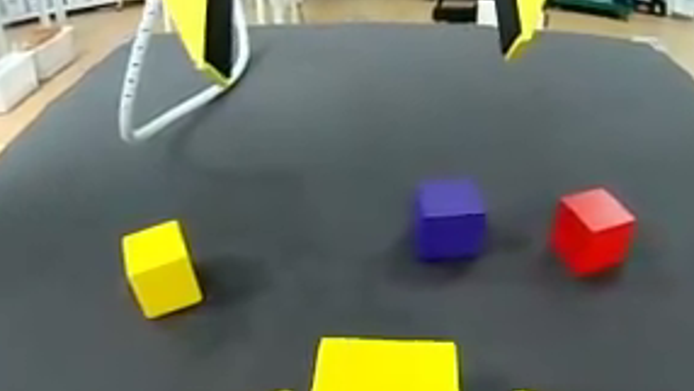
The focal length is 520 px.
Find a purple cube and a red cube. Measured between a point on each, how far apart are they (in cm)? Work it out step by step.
Purple cube: at (450, 210), depth ≈ 25.0 cm
Red cube: at (590, 234), depth ≈ 24.3 cm
Gap in the image plane ≈ 7.0 cm
Depth gap = 25.0 − 24.3 = 0.7 cm
Straight-line distance = √(gap in the image plane² + depth gap²) = √(7.0² + 0.7²) = 7.0 cm
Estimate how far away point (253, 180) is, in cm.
31.4
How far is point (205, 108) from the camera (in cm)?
39.2
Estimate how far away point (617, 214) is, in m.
0.251
